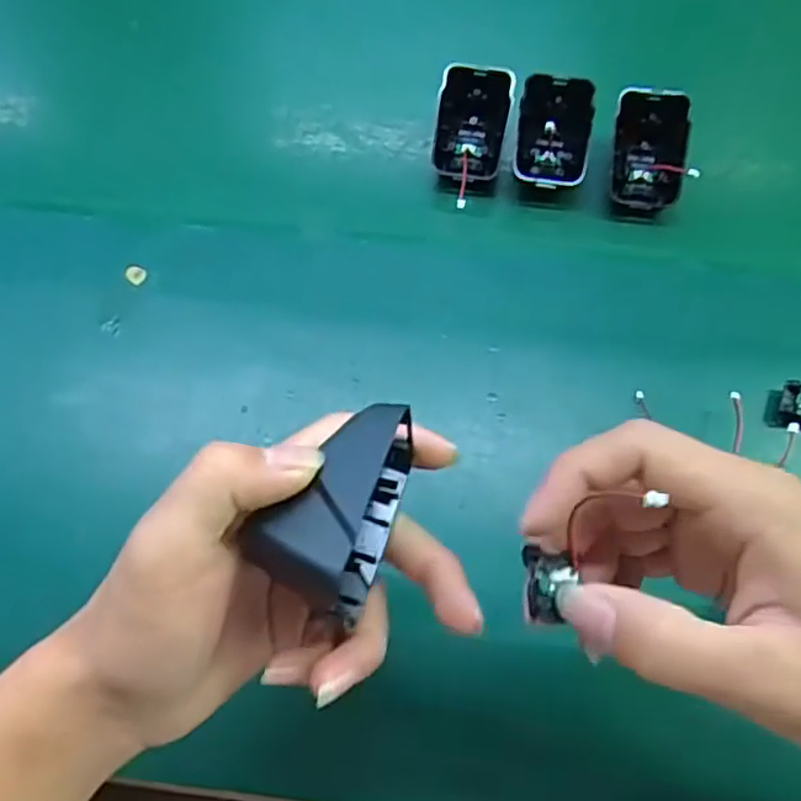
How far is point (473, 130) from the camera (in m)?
0.44
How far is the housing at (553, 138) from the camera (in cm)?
44.4
